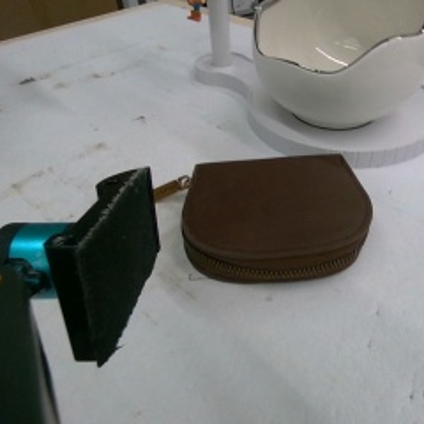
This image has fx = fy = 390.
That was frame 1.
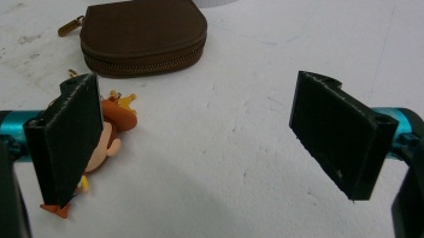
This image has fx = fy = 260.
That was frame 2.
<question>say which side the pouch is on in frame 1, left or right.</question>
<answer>Right</answer>
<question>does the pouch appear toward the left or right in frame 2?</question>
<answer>Left</answer>
